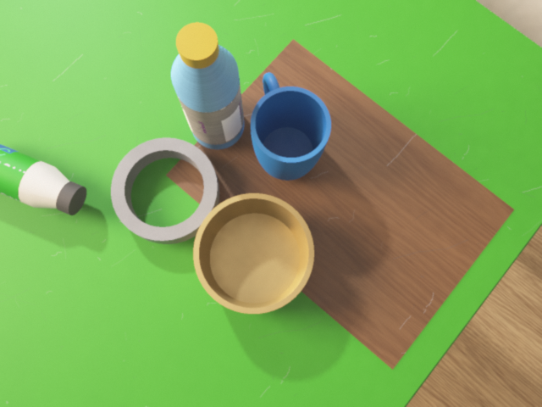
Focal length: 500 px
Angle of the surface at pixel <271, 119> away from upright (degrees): 5
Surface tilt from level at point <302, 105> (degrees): 89
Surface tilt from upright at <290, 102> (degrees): 1
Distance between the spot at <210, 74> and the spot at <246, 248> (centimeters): 17.6
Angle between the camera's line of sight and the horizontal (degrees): 77
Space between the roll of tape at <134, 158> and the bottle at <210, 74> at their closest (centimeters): 1.0
